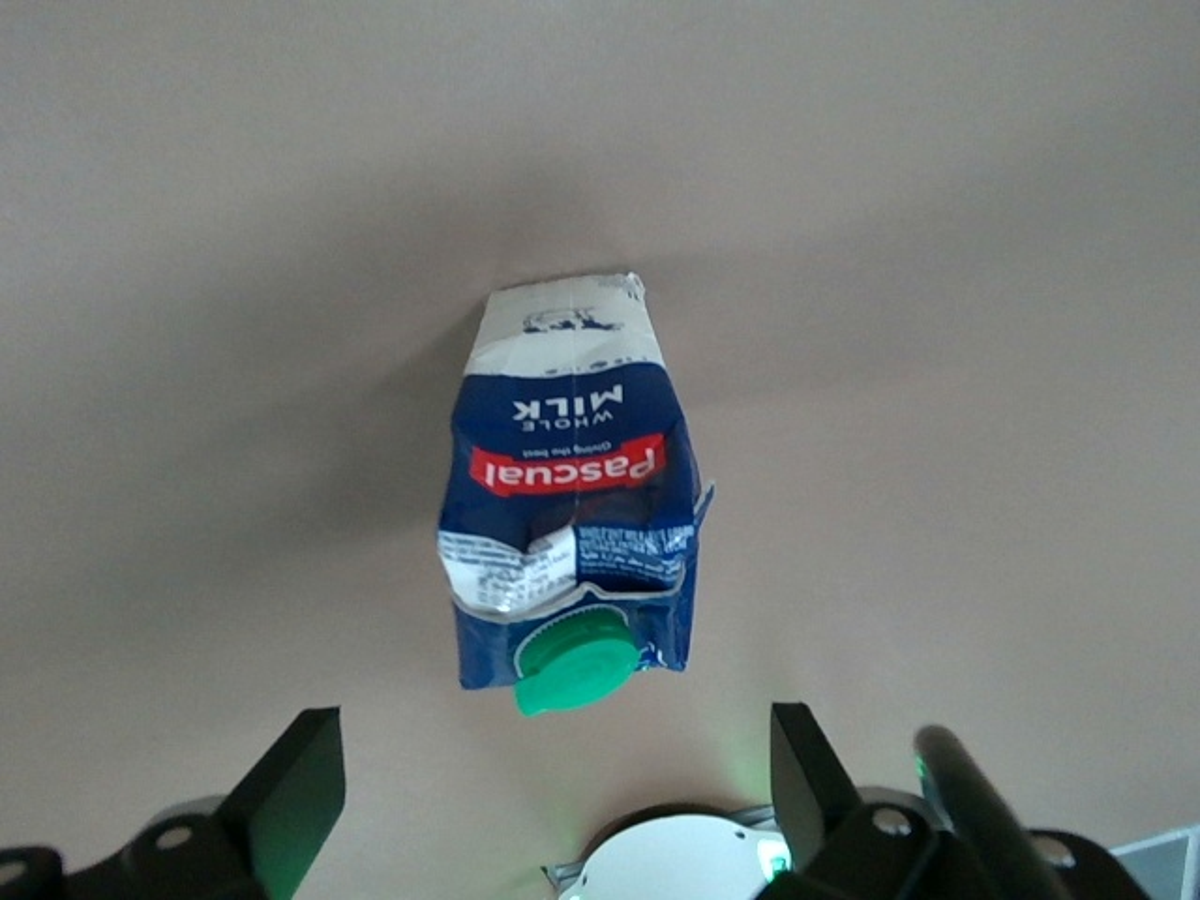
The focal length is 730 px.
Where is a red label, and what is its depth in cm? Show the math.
Location: (569, 469)
Opposite edges: (471, 475), (664, 459)
Apparent size = sqrt((664 - 471)**2 + (475 - 459)**2) = 194 px
True size ~ 5.2 cm
Distance = focal length * true size / apparent size = 730 * 5.2 / 194 = 19.6 cm
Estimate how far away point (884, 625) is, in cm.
47.5
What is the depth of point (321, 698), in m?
0.455
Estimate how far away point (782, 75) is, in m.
0.310
